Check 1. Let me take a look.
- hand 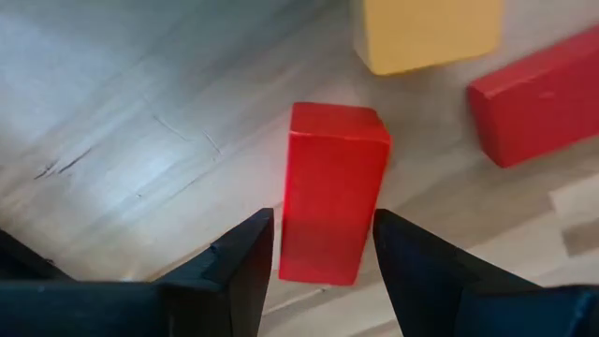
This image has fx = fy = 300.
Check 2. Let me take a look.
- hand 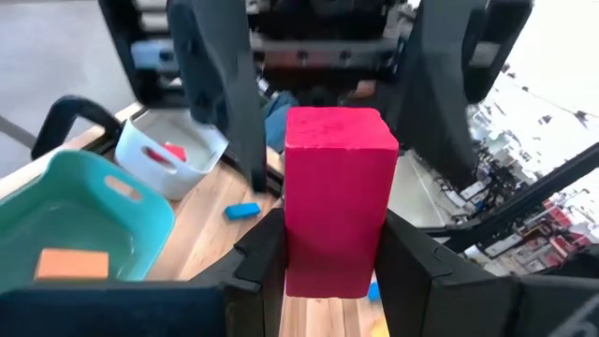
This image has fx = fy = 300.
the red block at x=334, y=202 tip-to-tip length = 6.5 centimetres.
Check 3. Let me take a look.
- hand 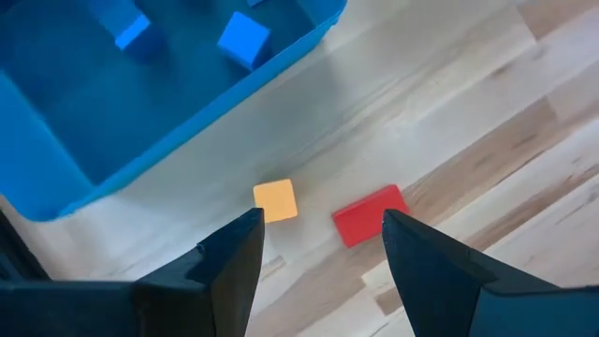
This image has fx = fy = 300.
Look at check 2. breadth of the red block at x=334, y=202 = 2.9 centimetres.
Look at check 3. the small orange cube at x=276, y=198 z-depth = 23.1 centimetres.
